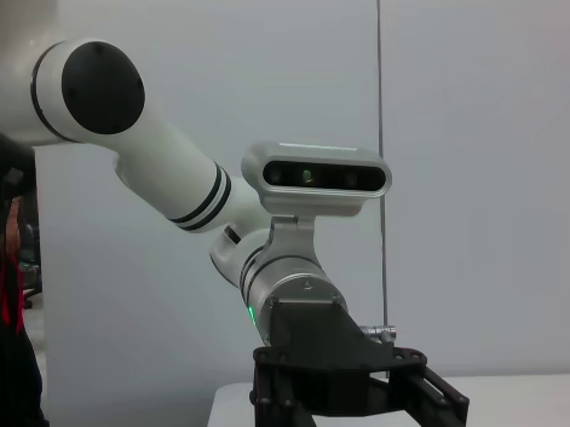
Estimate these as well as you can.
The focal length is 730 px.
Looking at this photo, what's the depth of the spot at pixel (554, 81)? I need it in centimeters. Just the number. 83.5
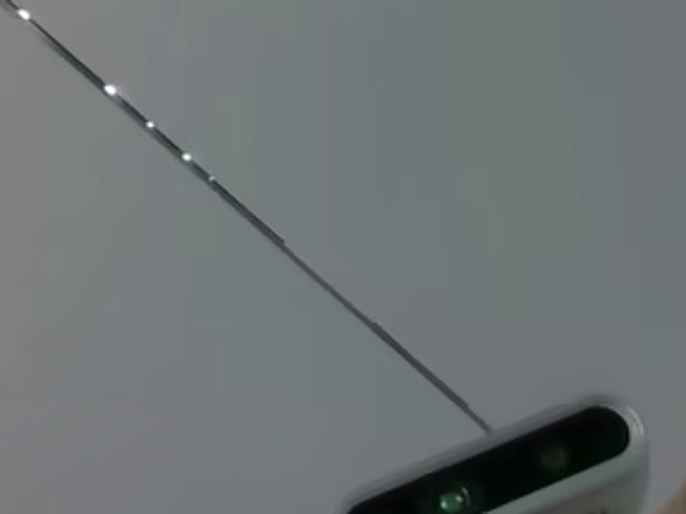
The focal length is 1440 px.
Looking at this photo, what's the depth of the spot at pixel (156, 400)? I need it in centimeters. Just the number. 75.1
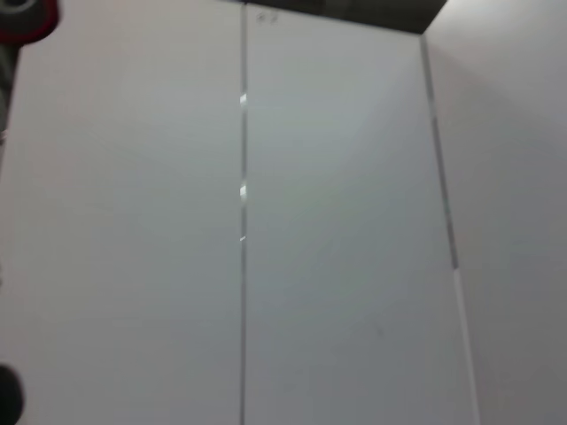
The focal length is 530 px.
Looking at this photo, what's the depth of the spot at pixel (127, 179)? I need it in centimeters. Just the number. 89.7
